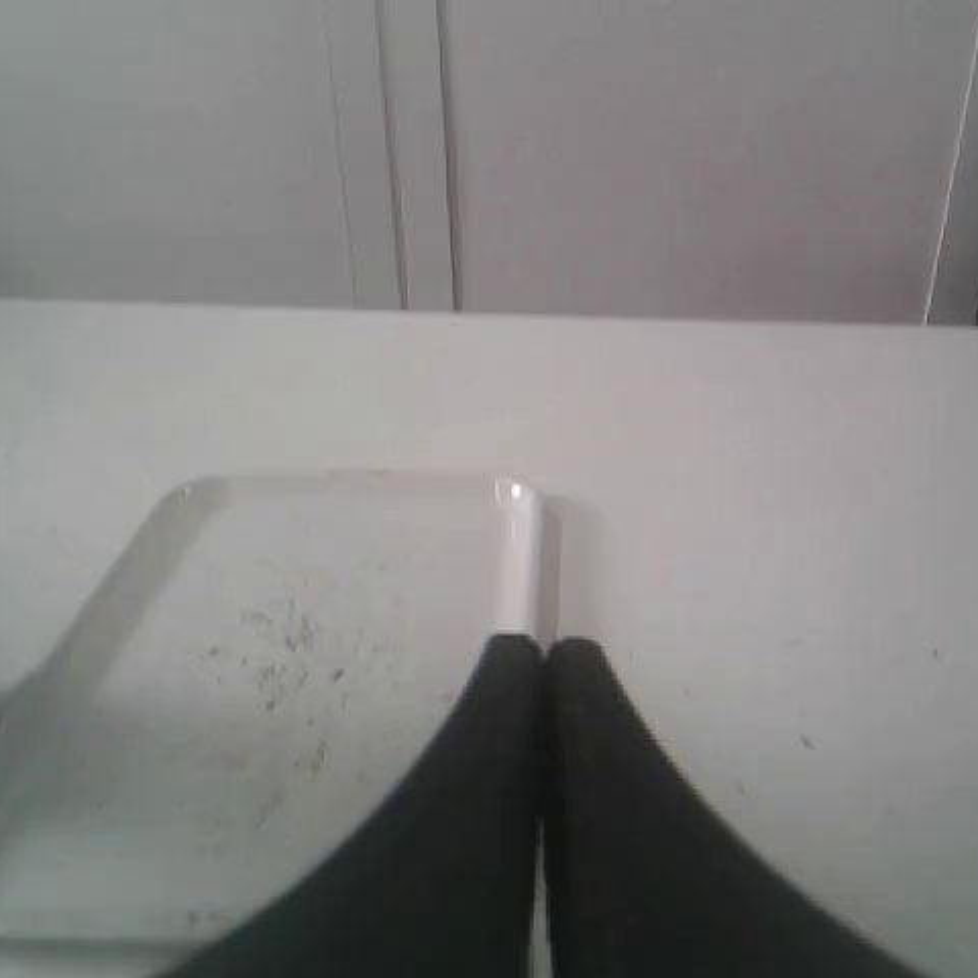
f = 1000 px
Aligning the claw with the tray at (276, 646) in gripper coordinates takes 4 inches to the left and 6 inches down.
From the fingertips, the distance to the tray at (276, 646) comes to 13 inches.
